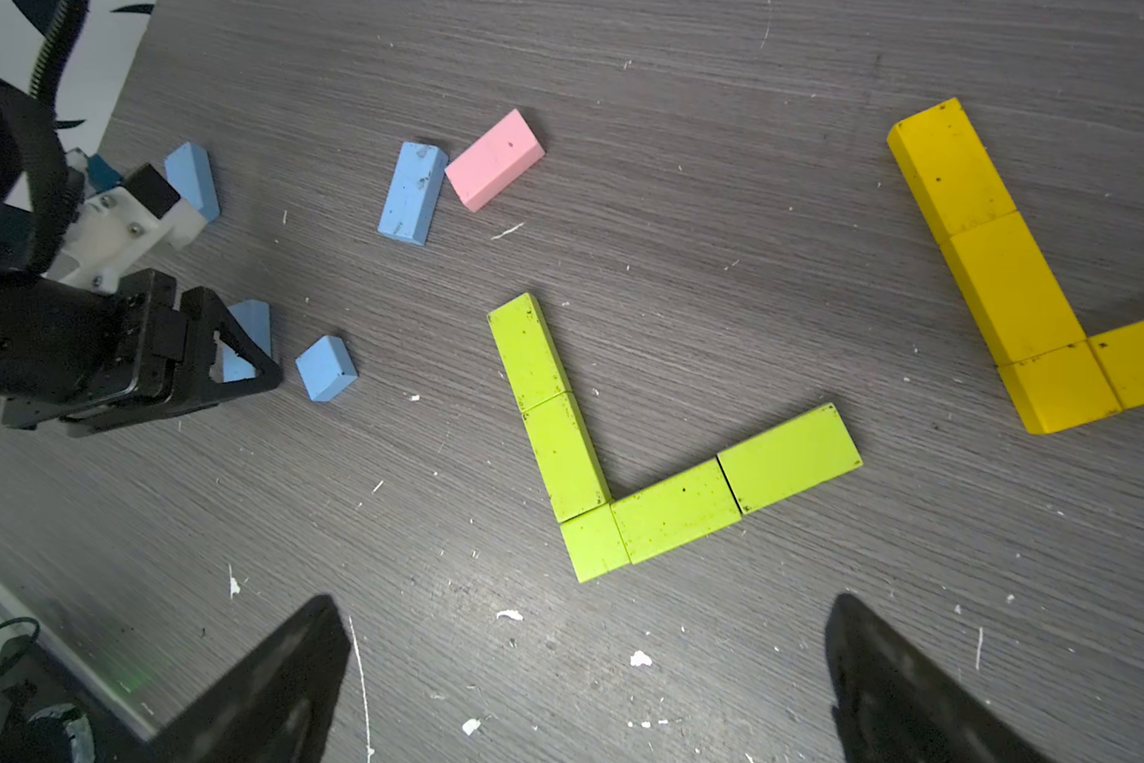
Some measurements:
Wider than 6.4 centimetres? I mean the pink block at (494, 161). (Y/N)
N
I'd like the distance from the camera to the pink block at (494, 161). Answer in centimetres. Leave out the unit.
31.4
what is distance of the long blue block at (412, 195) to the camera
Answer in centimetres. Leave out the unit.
33.0
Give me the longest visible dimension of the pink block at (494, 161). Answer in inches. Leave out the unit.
2.4
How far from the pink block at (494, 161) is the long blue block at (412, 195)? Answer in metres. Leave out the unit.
0.062
